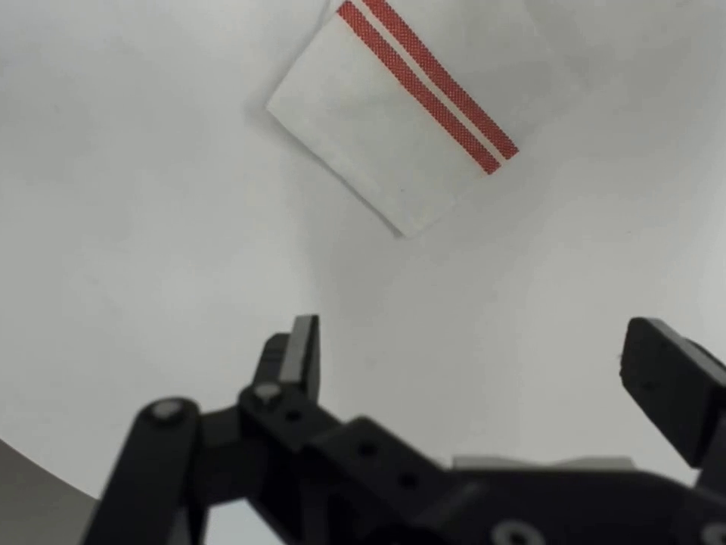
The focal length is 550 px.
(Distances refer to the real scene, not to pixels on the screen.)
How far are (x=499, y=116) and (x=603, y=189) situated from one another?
3.47 inches

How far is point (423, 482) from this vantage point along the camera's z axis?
0.084m

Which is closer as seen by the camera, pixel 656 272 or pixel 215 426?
pixel 215 426

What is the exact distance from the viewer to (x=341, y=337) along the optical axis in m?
0.418

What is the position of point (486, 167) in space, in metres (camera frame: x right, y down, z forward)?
(0.079, -0.067, 0.353)

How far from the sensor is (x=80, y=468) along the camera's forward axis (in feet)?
1.605

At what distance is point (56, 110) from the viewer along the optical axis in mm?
355

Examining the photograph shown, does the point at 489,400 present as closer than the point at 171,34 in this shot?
No

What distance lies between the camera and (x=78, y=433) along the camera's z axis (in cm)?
47.4

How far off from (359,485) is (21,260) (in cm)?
41.0

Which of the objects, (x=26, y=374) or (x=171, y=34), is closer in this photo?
(x=171, y=34)

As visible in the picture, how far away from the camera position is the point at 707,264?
15.35 inches

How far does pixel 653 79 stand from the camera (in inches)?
13.15

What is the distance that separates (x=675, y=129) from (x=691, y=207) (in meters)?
0.056

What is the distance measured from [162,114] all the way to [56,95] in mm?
66

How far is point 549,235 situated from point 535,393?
0.435 feet

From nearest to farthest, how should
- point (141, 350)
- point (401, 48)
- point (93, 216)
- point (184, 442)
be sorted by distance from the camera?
point (184, 442) → point (401, 48) → point (93, 216) → point (141, 350)

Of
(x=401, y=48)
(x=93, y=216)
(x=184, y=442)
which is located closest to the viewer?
(x=184, y=442)

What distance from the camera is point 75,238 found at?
0.397 meters

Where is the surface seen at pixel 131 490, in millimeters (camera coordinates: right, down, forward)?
(-36, 34, 87)

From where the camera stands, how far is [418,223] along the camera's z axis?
373mm

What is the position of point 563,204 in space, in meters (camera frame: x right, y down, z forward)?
(0.133, -0.045, 0.366)

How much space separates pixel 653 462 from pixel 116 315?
0.447 m
